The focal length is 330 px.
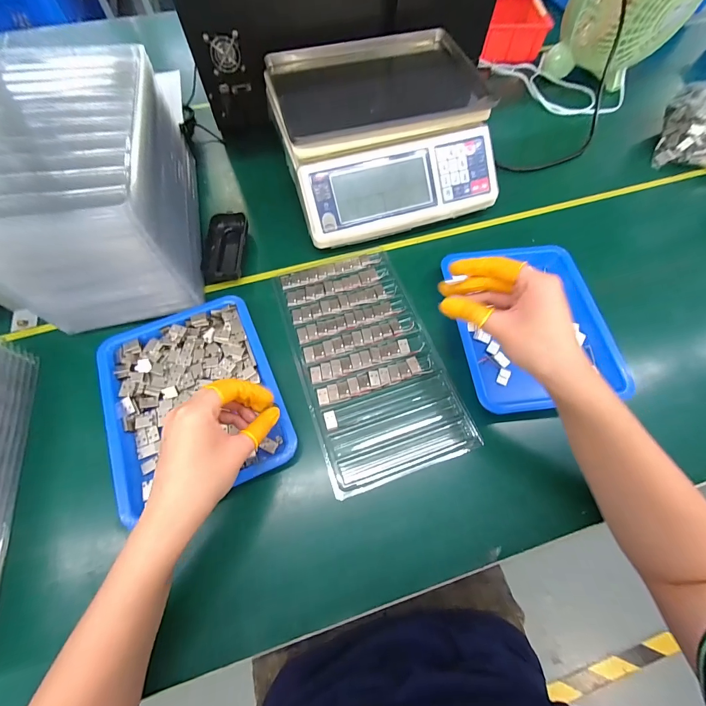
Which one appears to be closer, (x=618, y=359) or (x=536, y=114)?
(x=618, y=359)

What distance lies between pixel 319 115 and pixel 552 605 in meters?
1.327

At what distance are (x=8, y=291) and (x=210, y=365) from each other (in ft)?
0.675

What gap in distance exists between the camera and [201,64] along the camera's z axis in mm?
472

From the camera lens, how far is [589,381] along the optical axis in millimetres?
249

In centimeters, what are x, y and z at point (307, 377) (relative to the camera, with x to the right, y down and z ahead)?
(-5.3, 2.9, 38.2)

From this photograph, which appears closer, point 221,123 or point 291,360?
point 291,360

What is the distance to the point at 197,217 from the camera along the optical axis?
0.462m

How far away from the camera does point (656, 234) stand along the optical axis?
64.8cm

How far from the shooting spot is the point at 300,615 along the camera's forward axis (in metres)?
0.294

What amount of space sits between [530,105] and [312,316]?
2.041ft

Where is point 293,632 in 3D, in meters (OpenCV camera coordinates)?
(-0.052, 0.246, 0.288)

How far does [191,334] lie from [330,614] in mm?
325

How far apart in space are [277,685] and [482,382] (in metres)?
0.425

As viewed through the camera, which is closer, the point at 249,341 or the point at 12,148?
the point at 249,341

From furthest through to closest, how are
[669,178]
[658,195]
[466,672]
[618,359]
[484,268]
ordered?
1. [658,195]
2. [669,178]
3. [618,359]
4. [466,672]
5. [484,268]

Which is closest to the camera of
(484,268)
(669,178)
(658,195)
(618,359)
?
(484,268)

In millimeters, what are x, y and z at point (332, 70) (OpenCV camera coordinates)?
(-32, -443, 512)

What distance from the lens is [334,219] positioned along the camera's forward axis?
1.433ft

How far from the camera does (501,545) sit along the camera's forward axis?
0.317 m

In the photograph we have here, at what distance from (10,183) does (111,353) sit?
0.326 meters

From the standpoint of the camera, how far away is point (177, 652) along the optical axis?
0.917 ft

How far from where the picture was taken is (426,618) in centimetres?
40.7
